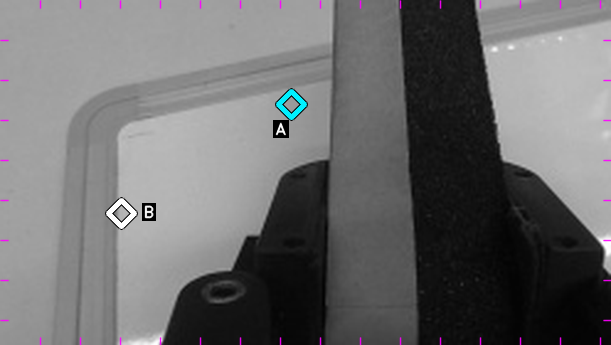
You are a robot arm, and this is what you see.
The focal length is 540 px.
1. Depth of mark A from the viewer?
It's roughly 19.8 cm from the lens.
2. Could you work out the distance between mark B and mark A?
About 6.9 cm.
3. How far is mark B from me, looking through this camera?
The camera is 18.2 cm from mark B.
